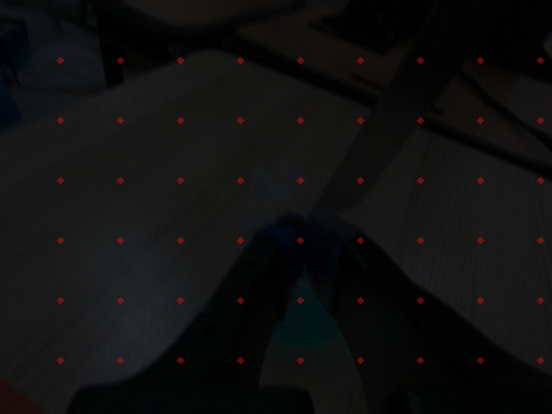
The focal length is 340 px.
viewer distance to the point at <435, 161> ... 18.1 inches
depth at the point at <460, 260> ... 13.3 inches
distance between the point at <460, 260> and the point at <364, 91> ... 13.9 inches
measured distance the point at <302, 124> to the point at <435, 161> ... 7.4 inches
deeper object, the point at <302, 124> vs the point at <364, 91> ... the point at <364, 91>
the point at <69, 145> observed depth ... 13.8 inches
